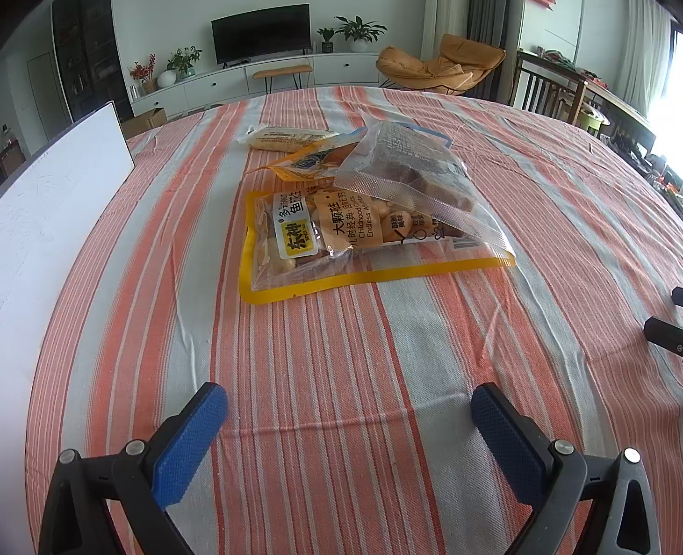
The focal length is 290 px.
Q: Is it the case that the spot at [552, 289] is closer to the camera than the tabletop located at [343, 355]? (yes/no)
A: no
Q: What distance is the spot at [187, 153] from the camera at?
A: 0.287 metres
Q: How far into the scene is the spot at [357, 490], counting from the camera?
A: 0.085 metres
